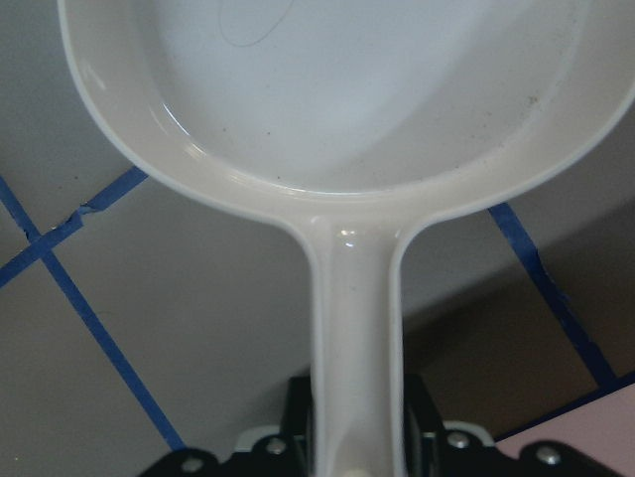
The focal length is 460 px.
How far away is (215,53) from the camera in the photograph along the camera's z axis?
0.638ft

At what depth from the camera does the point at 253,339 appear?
0.883 feet

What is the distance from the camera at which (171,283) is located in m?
0.272

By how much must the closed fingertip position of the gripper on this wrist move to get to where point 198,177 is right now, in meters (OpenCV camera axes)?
(-0.058, -0.081, 0.018)

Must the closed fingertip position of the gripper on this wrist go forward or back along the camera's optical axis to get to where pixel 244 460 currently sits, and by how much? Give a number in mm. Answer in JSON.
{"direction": "back", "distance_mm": 49}

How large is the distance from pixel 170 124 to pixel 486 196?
0.130 meters

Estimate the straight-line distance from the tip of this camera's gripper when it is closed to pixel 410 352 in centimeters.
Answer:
9.6

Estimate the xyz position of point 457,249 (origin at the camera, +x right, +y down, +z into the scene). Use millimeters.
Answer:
(71, 6, 238)

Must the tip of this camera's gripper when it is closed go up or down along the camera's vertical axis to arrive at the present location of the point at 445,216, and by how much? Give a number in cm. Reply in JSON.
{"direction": "up", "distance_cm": 6.6}

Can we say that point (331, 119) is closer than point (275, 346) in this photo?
Yes

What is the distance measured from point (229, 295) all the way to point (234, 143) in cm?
10.3

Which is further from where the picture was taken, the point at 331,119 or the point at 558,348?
the point at 558,348

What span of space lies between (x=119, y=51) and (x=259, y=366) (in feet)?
0.588

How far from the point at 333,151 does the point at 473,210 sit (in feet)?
0.204

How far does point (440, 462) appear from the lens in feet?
0.349

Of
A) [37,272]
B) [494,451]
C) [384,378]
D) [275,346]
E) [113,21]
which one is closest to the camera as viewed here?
[494,451]

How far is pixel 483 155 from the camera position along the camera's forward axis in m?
0.179

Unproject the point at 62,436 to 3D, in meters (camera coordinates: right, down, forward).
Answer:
(-0.171, 0.132, 0.306)

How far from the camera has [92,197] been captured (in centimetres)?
27.2

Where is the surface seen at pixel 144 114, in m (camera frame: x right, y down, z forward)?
(-0.070, -0.050, 0.185)

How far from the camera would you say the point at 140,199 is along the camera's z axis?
267mm

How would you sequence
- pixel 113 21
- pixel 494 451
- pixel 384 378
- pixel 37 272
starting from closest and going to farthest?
1. pixel 494 451
2. pixel 384 378
3. pixel 113 21
4. pixel 37 272

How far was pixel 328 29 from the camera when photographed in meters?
0.191

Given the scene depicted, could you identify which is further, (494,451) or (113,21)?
(113,21)

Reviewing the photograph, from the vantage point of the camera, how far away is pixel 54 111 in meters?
0.269

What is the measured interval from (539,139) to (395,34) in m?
0.071

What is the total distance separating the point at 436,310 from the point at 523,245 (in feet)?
0.179
